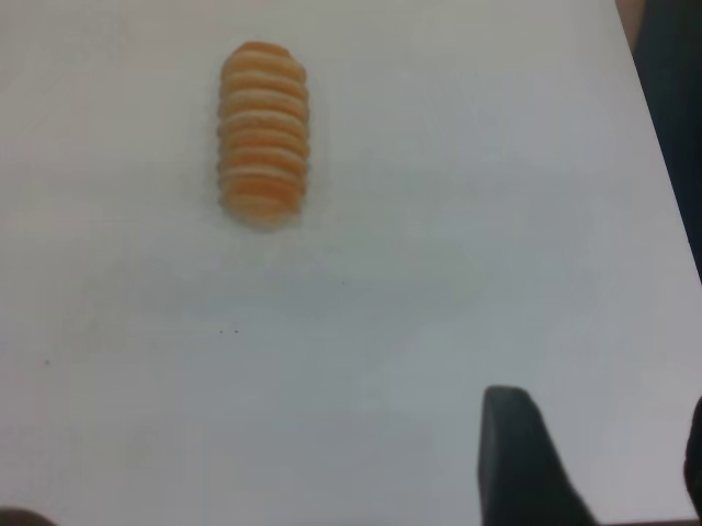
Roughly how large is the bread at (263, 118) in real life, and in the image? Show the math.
Physical span ≈ 14.5 cm
Edge pixels: (263, 43), (263, 226)
Span in the image = 226 - 43 = 183 px
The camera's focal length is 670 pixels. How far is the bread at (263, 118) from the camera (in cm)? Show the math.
Depth = focal length × physical span / span in the image = 670 × 14.5 / 183 = 53.1 cm
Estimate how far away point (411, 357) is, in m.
0.46
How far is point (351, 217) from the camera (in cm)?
49.8
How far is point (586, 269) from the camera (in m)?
0.49
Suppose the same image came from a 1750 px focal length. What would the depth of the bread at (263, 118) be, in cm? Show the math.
Depth = focal length × physical span / span in the image = 1750 × 14.5 / 183 = 138.7 cm
